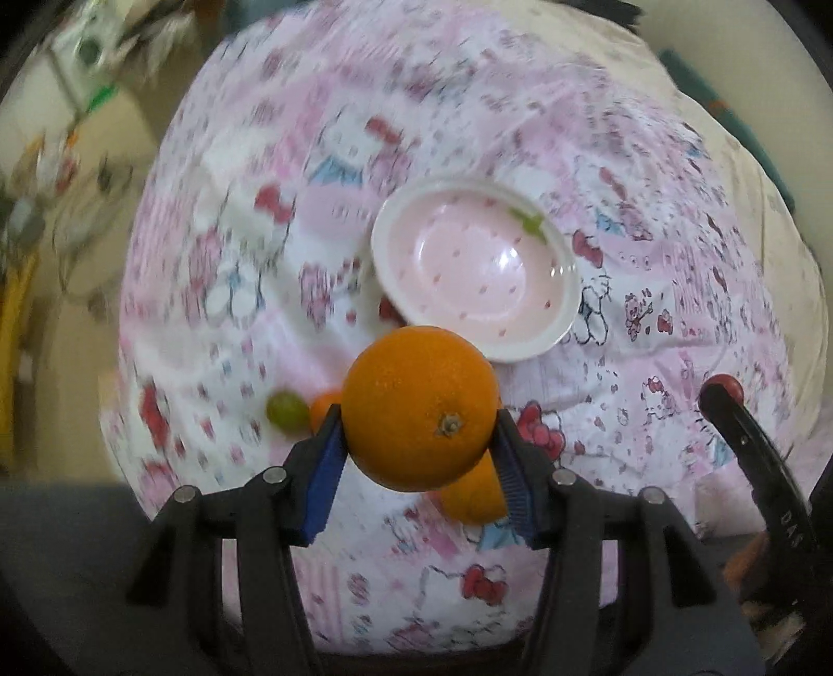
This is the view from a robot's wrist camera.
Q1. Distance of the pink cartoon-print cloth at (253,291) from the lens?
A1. about 23.1cm

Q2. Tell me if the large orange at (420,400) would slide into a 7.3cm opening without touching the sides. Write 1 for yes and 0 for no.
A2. 1

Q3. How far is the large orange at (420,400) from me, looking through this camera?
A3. about 9.8cm

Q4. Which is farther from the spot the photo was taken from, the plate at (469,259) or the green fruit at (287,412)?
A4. the plate

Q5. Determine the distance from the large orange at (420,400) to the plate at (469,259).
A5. about 22.5cm

